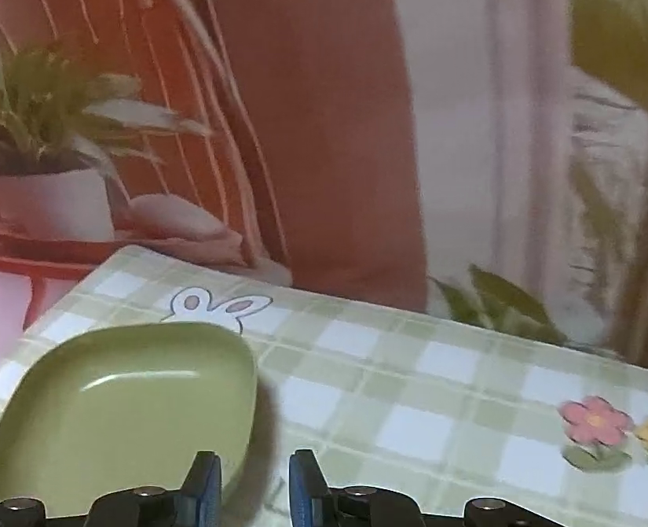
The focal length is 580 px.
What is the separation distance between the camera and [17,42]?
385 mm

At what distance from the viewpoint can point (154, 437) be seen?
11.96 inches

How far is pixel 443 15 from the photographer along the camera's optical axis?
29.6 centimetres

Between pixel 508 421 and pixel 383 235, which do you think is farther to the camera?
pixel 383 235

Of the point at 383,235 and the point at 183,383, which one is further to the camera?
the point at 383,235

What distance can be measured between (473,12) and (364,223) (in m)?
0.17

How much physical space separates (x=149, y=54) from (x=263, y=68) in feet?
0.27

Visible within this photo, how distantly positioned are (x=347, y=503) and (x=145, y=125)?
14.78 inches

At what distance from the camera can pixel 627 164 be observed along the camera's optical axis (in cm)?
30.4

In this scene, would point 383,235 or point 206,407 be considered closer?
point 206,407

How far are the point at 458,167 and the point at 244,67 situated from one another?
0.15 m

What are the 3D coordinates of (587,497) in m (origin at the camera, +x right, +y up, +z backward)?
(0.135, -0.111, -0.255)

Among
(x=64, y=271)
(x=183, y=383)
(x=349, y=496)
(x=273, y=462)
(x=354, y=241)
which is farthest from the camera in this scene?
(x=64, y=271)

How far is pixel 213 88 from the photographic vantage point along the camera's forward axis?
37.6 centimetres

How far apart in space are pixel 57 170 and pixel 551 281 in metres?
0.41

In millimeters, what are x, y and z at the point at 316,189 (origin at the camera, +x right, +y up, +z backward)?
(-5, 52, -410)

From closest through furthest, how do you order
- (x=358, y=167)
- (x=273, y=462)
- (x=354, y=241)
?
(x=273, y=462)
(x=358, y=167)
(x=354, y=241)

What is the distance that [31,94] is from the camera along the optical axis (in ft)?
1.37

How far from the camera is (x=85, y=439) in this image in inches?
12.08

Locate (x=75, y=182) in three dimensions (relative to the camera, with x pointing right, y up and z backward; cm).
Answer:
(-21.4, 7.5, -47.5)

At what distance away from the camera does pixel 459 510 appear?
259 millimetres

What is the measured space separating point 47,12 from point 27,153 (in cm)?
14.8

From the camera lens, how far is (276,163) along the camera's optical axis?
40.7cm
